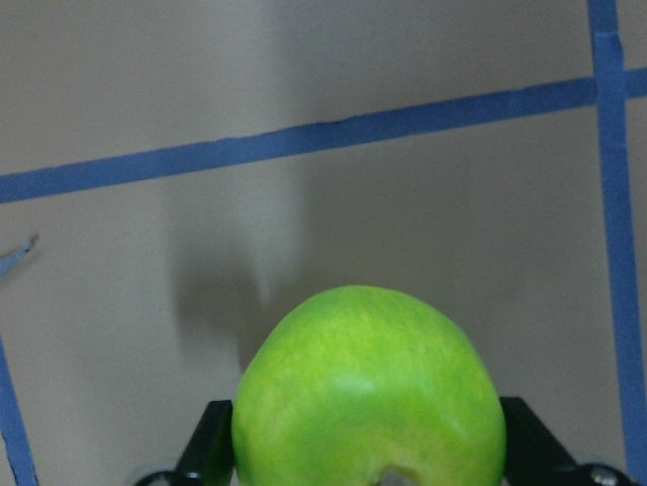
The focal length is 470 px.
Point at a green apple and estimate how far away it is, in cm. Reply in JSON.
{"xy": [365, 385], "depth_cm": 12.1}
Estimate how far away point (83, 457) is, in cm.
18.2
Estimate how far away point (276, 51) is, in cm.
16.2
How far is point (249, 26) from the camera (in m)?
0.161
